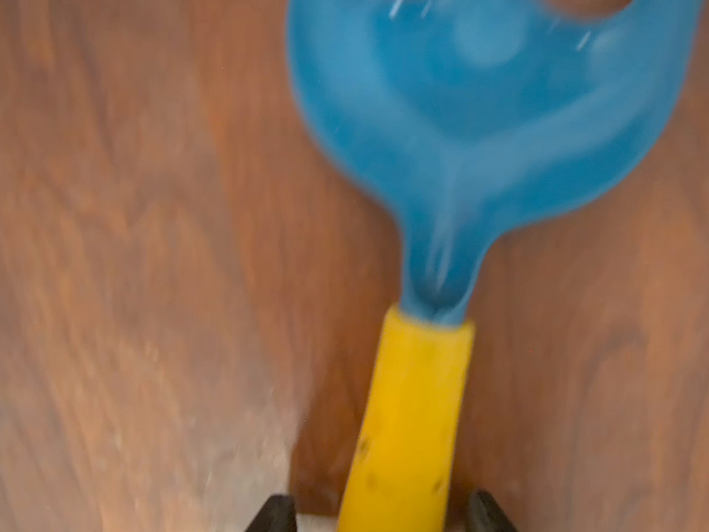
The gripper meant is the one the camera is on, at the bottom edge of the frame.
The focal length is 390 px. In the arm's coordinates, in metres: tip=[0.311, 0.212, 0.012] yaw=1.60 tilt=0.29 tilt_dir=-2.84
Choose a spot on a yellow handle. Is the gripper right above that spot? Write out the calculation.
Yellow handle: at (394, 501)
Where the gripper would land: (387, 520)
Offset right in the image ~ 0.002 m
Offset up in the image ~ 0.016 m
Image right, in the arm's axes = (cos(yaw), sin(yaw)) = (cos(1.60), sin(1.60)) = (-0.029, 1.000)
Image up, in the arm's axes = (-sin(yaw), cos(yaw)) = (-1.000, -0.029)
Move = offset right * image right + offset up * image up = 0.002 * (-0.029, 1.000) + 0.016 * (-1.000, -0.029) = (-0.016, 0.002) m
New position = tip + move = (0.311, 0.212) + (-0.016, 0.002) = (0.295, 0.214) m
Length of the move = sqrt((-0.016)**2 + 0.002**2) = 0.016 m
Lined up (within 0.02 m)? 0.016 < 0.02, so yes
